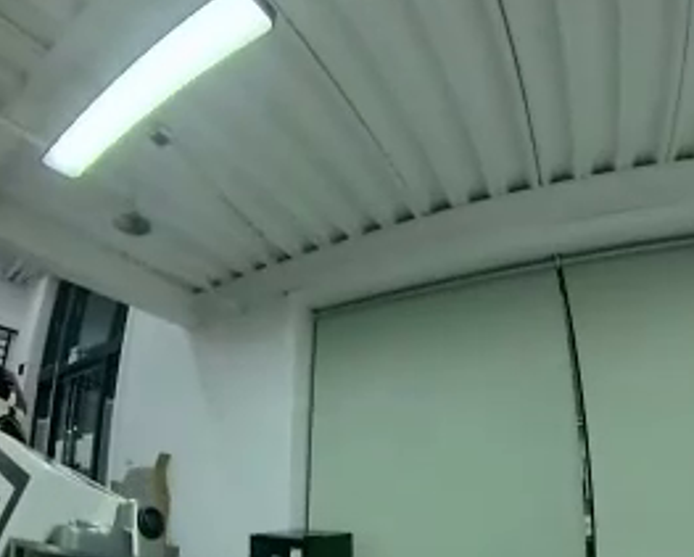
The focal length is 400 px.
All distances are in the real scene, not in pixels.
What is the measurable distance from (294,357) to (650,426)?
246.8cm

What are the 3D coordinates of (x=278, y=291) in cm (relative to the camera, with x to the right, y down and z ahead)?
(-55.8, 9.8, 329.5)

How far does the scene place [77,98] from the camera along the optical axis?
1873 mm

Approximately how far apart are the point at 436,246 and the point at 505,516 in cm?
178.2

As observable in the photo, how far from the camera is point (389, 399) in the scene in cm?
266.6

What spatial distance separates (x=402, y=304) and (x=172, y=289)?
2106mm

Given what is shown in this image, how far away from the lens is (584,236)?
7.545 feet

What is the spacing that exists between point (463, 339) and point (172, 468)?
2.78 metres

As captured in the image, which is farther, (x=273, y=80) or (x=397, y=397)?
(x=397, y=397)

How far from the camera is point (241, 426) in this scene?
299.3cm

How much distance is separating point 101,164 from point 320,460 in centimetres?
243.7

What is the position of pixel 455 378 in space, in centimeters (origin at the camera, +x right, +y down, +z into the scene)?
(71.0, 63.7, 249.5)

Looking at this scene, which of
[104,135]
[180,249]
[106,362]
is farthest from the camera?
[106,362]

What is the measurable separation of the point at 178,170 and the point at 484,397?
92.07 inches

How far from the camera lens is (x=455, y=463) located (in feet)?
7.29

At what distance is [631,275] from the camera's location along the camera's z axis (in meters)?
2.21

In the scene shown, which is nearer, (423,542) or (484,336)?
(423,542)

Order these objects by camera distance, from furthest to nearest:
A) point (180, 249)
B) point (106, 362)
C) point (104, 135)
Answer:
1. point (106, 362)
2. point (180, 249)
3. point (104, 135)

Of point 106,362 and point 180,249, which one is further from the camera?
point 106,362

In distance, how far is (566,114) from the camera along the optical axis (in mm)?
1973

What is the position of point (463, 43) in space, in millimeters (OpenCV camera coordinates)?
(481, -1060, 1713)

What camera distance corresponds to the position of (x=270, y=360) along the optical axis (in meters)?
3.12

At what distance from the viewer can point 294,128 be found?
2193 millimetres
